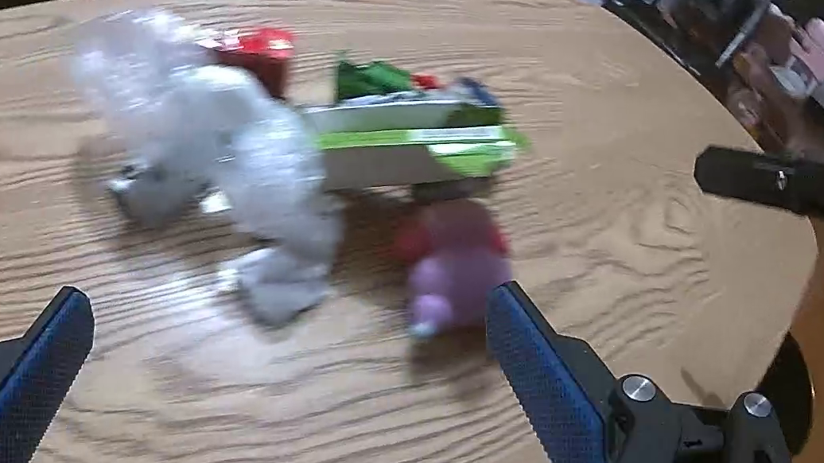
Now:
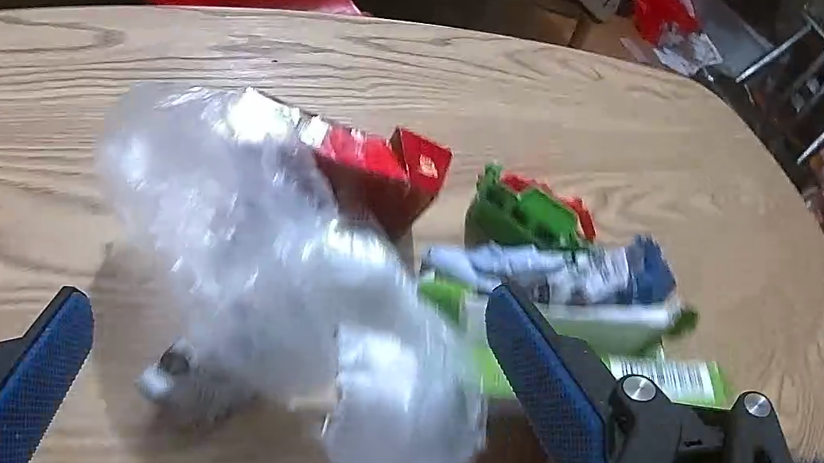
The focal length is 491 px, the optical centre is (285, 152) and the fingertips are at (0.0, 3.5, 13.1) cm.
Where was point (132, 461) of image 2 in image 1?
[109, 257]
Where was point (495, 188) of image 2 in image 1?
[344, 64]
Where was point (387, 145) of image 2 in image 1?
[255, 37]
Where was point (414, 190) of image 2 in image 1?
[276, 61]
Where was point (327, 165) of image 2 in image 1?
[223, 56]
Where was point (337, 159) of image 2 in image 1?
[226, 49]
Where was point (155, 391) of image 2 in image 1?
[117, 188]
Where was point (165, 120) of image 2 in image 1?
[112, 28]
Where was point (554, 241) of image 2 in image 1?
[396, 92]
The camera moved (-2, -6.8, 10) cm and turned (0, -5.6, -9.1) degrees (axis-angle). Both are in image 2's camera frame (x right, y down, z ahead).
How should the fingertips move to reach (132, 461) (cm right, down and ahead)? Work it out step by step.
Same point in image 1: (109, 257)
Lens distortion: too large to triangulate
Depth by eye ≈ 14.1 cm
Right of the camera ≈ -5.4 cm
Down from the camera ≈ 10.9 cm
Offset = (right, down, depth) - fingertips = (-5.4, 10.9, 14.1) - (0.0, 3.5, 13.1) = (-5.4, 7.4, 1.0) cm
Is that point where the fingertips would close? no
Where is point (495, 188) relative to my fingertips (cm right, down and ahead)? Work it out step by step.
Same point in image 1: (344, 64)
Lens distortion: small
Without the rotation = (344, 64) rotated by (0, 5.6, 9.1) degrees = (407, 77)
Disparity in y = 77 - 188 = -111 px
Pixels from centre = 77 - 152 = -75 px
Depth = (focal length · move down - pixels from centre · move ahead) / disparity = (491 · (-6.8) - (-75) · 10) / (-111) = (-3338.8 - (-750)) / (-111) = -2588.8 / (-111) = 23.3 cm
Right of the camera ≈ 10.7 cm
Down from the camera ≈ 1.8 cm
Offset = (right, down, depth) - fingertips = (10.7, 1.8, 23.3) - (0.0, 3.5, 13.1) = (10.7, -1.7, 10.2) cm
Is that point where the fingertips would close? no
